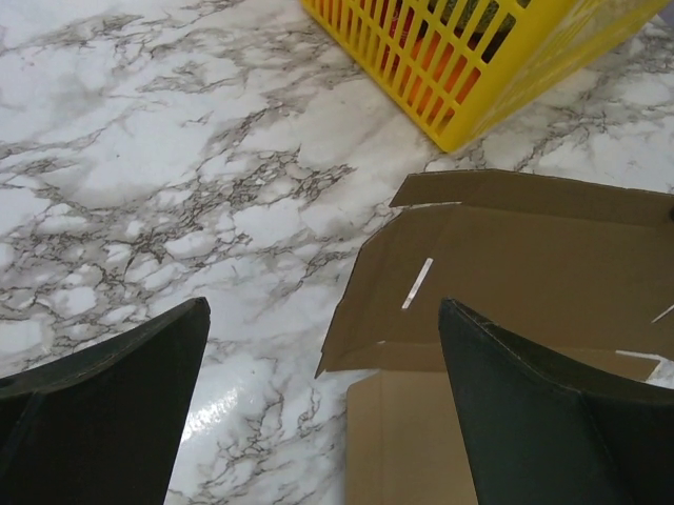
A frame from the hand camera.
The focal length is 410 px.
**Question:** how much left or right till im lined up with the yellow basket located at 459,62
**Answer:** 103 mm right

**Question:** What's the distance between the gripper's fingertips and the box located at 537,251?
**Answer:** 145 mm

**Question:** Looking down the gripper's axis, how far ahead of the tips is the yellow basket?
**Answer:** 252 mm

